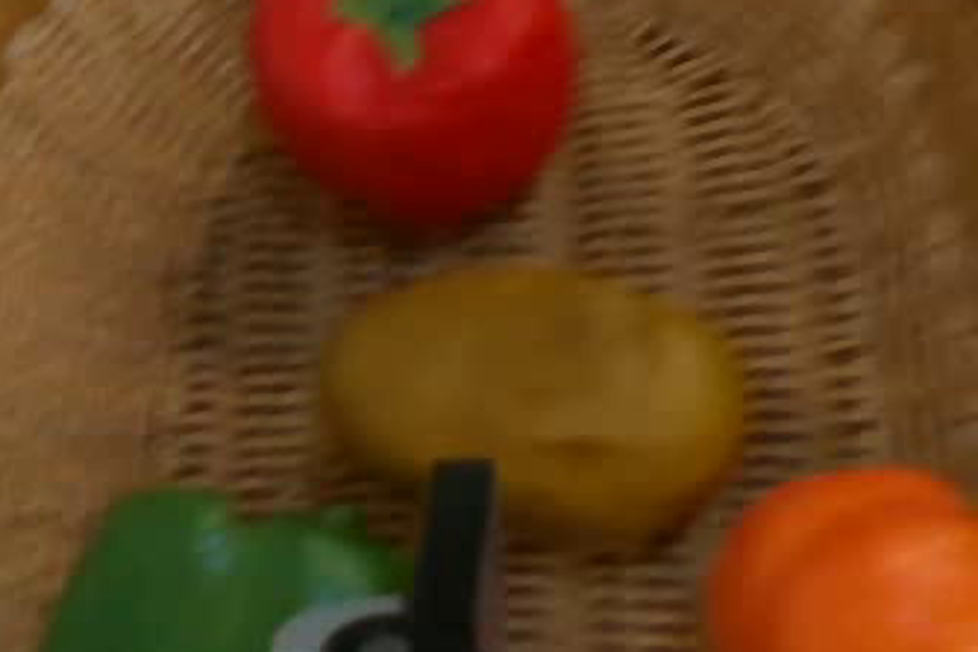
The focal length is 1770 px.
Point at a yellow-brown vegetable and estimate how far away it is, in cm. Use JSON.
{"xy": [585, 383], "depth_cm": 35.8}
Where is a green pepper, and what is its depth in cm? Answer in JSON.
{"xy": [180, 580], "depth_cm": 34.7}
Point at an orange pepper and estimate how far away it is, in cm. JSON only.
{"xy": [891, 647], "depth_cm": 30.7}
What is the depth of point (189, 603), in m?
0.345
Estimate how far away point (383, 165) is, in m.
0.405
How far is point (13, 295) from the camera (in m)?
0.417
